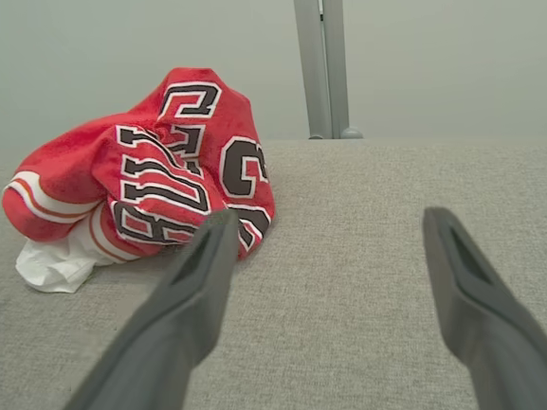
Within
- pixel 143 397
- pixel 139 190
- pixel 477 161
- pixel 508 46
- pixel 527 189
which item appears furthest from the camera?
pixel 508 46

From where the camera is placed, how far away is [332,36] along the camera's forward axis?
0.723 meters

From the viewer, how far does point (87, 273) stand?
1.041 feet

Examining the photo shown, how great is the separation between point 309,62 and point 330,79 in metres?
0.044

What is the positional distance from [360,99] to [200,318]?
2.387 feet

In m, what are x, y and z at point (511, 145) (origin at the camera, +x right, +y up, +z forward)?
(0.218, 0.054, 0.411)

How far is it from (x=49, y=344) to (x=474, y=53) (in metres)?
0.664

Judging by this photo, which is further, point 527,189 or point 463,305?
point 527,189

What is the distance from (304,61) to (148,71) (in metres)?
0.276

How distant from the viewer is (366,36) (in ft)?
2.328

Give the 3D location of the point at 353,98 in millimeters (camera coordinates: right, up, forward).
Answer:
(134, 179, 769)

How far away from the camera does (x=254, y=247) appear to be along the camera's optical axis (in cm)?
31.5

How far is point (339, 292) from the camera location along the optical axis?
0.274 metres

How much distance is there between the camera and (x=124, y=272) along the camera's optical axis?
32.1cm

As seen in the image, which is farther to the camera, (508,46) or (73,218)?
(508,46)

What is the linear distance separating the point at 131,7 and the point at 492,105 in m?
0.605

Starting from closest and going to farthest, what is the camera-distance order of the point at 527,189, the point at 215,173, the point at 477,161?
the point at 215,173
the point at 527,189
the point at 477,161

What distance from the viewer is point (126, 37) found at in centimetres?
79.7

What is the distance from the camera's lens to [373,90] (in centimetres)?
75.2

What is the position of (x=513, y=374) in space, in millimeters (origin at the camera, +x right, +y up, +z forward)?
(36, -25, 68)

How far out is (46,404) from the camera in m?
0.245

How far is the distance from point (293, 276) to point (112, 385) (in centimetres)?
22.6
